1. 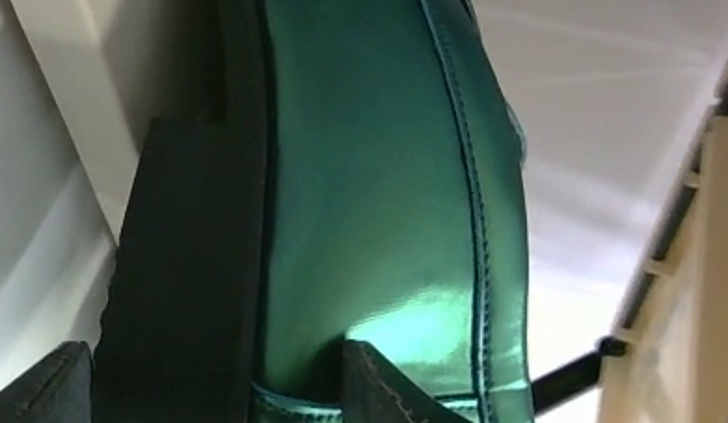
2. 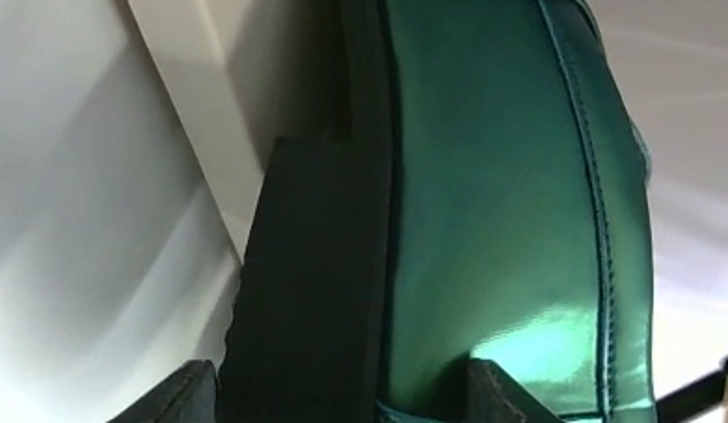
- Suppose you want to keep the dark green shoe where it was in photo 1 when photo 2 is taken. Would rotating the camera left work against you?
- yes
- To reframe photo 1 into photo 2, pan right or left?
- left
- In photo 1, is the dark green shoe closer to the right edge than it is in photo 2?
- no
